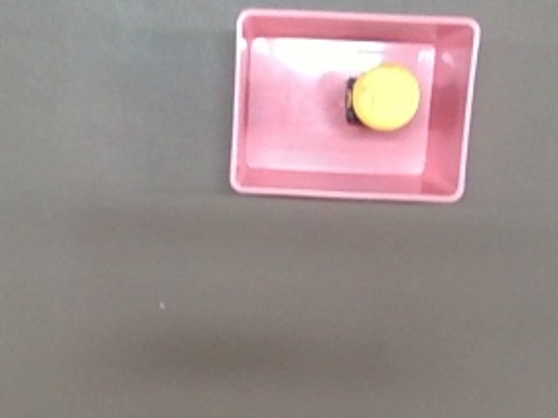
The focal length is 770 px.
the yellow button est. width ... 4cm
the yellow button depth estimate ... 45cm
